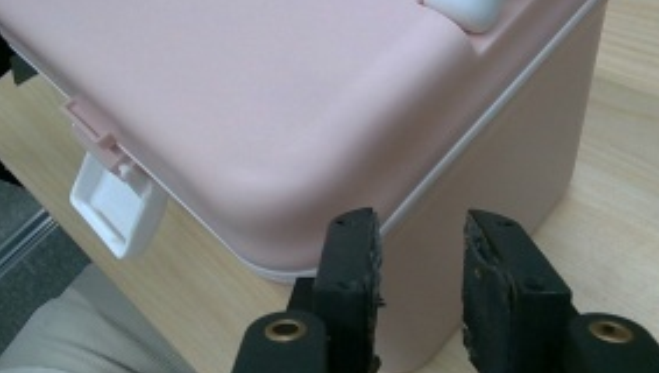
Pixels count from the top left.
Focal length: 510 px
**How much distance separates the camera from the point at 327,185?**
Around 4.6 inches.

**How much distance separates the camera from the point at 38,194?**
Around 14.9 inches.

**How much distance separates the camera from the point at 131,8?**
Around 6.5 inches.

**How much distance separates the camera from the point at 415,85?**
Around 4.8 inches.

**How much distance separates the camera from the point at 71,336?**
Around 15.6 inches.

